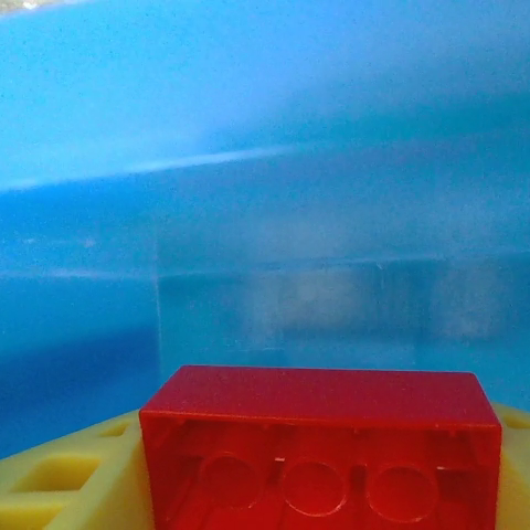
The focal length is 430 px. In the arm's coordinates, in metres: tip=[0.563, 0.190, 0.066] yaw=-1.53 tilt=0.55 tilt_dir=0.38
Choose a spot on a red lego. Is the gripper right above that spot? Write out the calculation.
Red lego: pixel (254, 447)
Spot straight below the gripper: (315, 428)
Error right in the image ≈ -0.007 m
Error up in the image ≈ 0.002 m
Image right, in the arm's axes = (cos(yaw), sin(yaw)) = (cos(-1.53), sin(-1.53)) = (0.041, -0.999)
Image up, in the arm's axes = (-sin(yaw), cos(yaw)) = (0.999, 0.041)
Move = error right · image right + error up · image up = -0.007 · (0.041, -0.999) + 0.002 · (0.999, 0.041) = (0.002, 0.007) m
Target = tip + move = (0.563, 0.190) + (0.002, 0.007) = (0.565, 0.197) m
Length of the move = √(0.002² + 0.007²) = 0.007 m
Lined up (within 0.02 m)? 0.007 < 0.02, so yes
